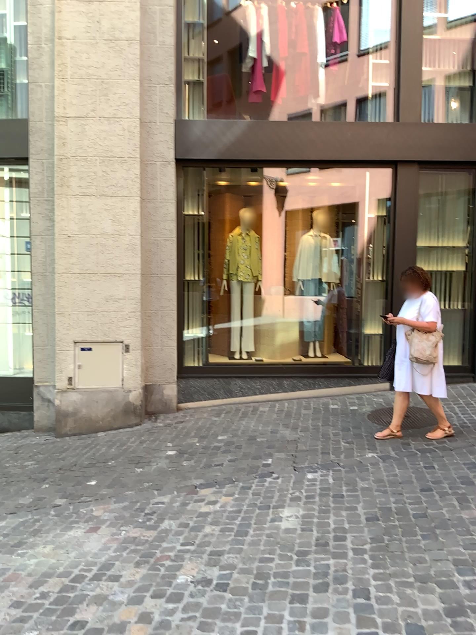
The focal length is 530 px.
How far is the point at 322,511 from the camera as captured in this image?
3.48 m

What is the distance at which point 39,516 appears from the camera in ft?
12.8

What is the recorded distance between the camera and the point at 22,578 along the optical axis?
2.97m

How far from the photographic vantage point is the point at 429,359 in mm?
4750

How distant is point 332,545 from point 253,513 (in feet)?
2.27

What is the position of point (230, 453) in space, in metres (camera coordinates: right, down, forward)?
(-0.08, 1.28, 4.89)

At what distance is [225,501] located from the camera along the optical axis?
3803 mm

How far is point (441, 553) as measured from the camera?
2838 mm

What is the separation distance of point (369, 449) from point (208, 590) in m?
2.46

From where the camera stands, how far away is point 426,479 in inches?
154

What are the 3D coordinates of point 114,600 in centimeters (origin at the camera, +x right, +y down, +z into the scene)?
(-63, 143, 266)

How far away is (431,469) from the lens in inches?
163

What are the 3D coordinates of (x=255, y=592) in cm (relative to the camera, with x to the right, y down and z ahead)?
(8, 136, 259)

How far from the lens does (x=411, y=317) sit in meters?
4.68
